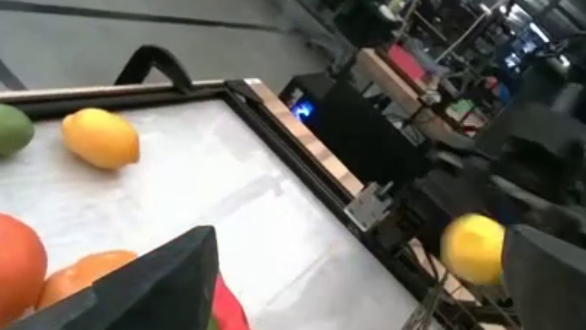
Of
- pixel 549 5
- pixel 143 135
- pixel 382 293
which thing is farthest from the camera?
pixel 549 5

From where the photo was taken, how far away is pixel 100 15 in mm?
2535

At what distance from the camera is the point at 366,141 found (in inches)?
78.80

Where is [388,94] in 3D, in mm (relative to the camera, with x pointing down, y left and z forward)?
(-327, -447, 2171)

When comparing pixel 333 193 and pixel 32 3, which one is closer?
pixel 333 193

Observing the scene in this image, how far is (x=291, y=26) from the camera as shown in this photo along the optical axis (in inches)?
190.22

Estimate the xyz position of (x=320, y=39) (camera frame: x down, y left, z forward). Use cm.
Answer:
(-120.8, -27.0, 453.0)

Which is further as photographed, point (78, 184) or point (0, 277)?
point (78, 184)

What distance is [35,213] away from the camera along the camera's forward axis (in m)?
0.41

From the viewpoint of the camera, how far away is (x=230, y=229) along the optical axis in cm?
56.2

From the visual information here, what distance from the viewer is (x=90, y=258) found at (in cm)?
34.9

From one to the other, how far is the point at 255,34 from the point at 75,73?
220.1 cm

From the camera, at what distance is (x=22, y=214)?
40.3 centimetres

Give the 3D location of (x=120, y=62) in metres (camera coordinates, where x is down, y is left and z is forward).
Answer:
(-0.495, 0.833, 2.320)

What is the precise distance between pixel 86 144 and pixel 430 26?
13.179 feet

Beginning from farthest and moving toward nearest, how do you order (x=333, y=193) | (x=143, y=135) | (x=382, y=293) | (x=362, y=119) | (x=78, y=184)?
(x=362, y=119) > (x=333, y=193) > (x=382, y=293) > (x=143, y=135) > (x=78, y=184)

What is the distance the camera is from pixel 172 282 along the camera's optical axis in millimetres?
83

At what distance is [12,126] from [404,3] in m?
4.13

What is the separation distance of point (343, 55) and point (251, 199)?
401.5cm

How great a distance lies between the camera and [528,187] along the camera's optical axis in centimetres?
40.1

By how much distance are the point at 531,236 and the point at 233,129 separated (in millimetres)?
668

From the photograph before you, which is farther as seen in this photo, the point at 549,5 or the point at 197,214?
the point at 549,5

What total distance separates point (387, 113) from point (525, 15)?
94.62 inches
